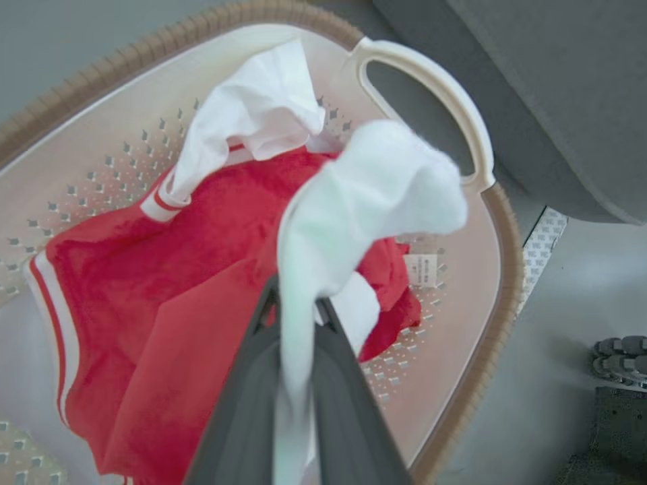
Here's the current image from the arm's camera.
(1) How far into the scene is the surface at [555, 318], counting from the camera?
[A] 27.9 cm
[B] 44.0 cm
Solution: [B]
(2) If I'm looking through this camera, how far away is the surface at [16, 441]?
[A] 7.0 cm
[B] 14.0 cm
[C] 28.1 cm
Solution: [B]
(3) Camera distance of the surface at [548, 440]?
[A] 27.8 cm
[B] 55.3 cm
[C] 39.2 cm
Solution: [C]
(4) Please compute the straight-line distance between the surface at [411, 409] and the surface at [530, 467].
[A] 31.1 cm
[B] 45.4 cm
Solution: [A]
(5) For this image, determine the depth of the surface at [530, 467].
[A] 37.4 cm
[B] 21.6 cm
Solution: [A]
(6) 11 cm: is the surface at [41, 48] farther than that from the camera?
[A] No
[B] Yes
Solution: [B]
